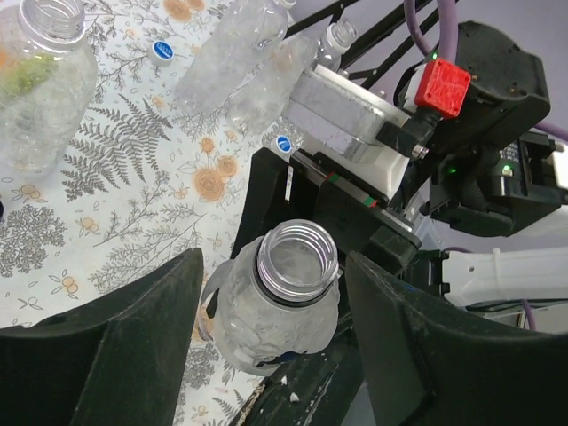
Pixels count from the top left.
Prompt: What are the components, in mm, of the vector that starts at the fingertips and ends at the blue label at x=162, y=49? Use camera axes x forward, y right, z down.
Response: (296, -146, -233)

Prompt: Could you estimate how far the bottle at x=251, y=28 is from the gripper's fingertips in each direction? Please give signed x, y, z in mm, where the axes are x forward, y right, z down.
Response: (196, -24, -205)

